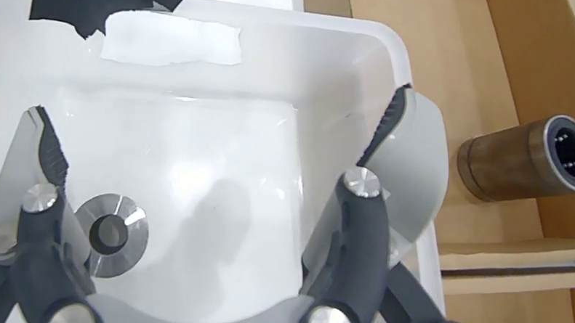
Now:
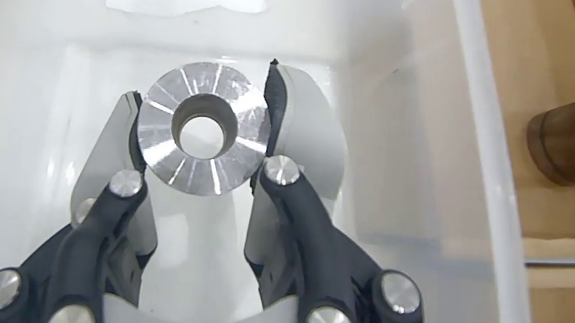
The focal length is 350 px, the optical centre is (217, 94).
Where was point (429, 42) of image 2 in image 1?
[374, 97]
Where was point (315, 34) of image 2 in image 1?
[281, 79]
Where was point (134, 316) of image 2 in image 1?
on the gripper
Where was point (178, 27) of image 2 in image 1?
[163, 73]
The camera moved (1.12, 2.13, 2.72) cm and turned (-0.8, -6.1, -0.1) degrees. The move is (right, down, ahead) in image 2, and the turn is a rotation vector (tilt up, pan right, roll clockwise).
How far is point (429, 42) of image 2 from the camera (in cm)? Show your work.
In image 1: (374, 97)
Lens distortion: too large to triangulate
Depth ~ 14.5 cm
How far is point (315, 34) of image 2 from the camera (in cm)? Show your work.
In image 1: (281, 79)
Lens distortion: small
Without the rotation = (281, 79) rotated by (0.8, 6.1, 0.1) degrees = (321, 74)
Disparity in y = 74 - 34 = 40 px
Pixels from centre = 74 - 94 = -20 px
Depth = (focal length * move down - pixels from centre * move ahead) / disparity = (350 * 2.13 - (-20) * 2.72) / 40 = (745.5 - (-54.4)) / 40 = 799.9 / 40 = 20.0 cm
